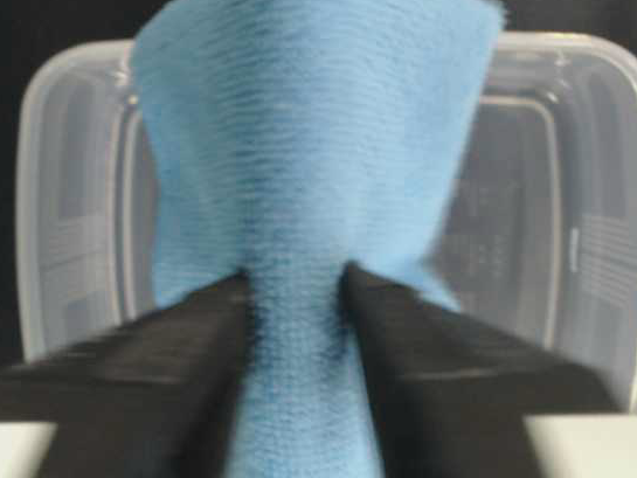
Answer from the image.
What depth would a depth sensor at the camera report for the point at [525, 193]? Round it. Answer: 0.29m
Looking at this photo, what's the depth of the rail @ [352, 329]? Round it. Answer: Not found
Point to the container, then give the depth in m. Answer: [563, 207], 0.29m
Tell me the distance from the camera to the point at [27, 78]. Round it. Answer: 0.29m
